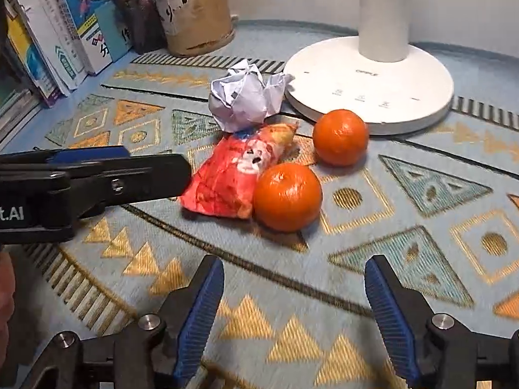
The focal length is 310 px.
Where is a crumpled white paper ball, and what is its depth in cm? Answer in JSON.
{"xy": [243, 100], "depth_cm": 19.4}
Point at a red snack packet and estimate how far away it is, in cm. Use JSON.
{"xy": [228, 179], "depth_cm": 18.2}
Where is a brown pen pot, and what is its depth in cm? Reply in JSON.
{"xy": [194, 6], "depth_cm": 31.0}
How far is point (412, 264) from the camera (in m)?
0.157
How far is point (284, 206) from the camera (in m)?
0.162
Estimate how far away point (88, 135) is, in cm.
28.1
